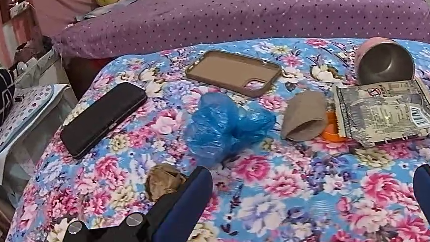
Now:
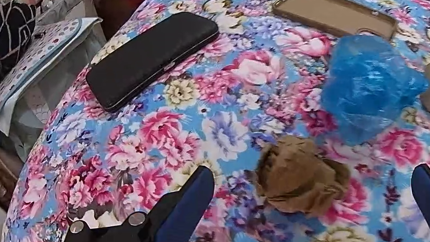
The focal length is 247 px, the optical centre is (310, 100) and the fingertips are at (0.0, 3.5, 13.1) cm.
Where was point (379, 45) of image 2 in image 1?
[215, 99]
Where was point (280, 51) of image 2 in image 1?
[184, 108]
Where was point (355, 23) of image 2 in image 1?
[245, 75]
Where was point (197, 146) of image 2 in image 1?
[126, 176]
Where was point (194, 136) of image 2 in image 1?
[125, 171]
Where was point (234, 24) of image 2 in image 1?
[157, 89]
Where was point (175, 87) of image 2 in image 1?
[116, 140]
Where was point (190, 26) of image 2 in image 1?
[126, 95]
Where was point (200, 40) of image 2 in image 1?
[132, 105]
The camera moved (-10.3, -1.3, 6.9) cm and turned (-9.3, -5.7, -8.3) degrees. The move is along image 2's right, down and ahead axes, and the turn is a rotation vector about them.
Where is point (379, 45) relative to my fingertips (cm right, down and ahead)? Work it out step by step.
Same point in image 1: (215, 99)
Lens distortion: small
Corrected for the turn = (215, 99) rotated by (9.3, 5.7, 8.3) degrees = (245, 47)
Disparity in x = 245 - 379 = -134 px
Pixels from centre = 245 - 310 = -65 px
Depth = (focal length * move right - pixels from centre * move ahead) / disparity = (247 * (-10.3) - (-65) * 6.9) / (-134) = (-2544.1 - (-448.5)) / (-134) = -2095.6 / (-134) = 15.6 cm
Right of the camera: about 4.5 cm
Down from the camera: about -3.6 cm
Offset = (right, down, depth) - fingertips = (4.5, -3.6, 15.6) - (0.0, 3.5, 13.1) = (4.5, -7.1, 2.5) cm
Is that point where the fingertips would close? no
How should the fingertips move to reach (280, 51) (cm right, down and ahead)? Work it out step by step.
Same point in image 1: (184, 108)
Lens distortion: too large to triangulate
Depth: about 23.7 cm
Right of the camera = (x - centre x) * depth / focal length = (280 - 310) * 23.7 / 247 = -2.9 cm
Down from the camera = (y - centre y) * depth / focal length = (51 - 100) * 23.7 / 247 = -4.7 cm
Offset = (right, down, depth) - fingertips = (-2.9, -4.7, 23.7) - (0.0, 3.5, 13.1) = (-2.9, -8.2, 10.6) cm
Is that point where the fingertips would close? no
